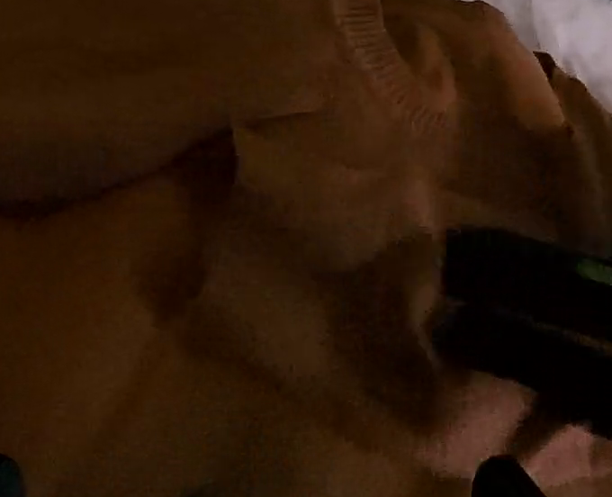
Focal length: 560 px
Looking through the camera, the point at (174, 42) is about 20 centimeters away.
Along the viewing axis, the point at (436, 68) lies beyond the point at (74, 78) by 8 centimeters.
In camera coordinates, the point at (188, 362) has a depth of 16 centimeters.
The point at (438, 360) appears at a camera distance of 18 centimeters.
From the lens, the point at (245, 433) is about 16 centimeters away.
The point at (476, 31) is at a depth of 26 centimeters.
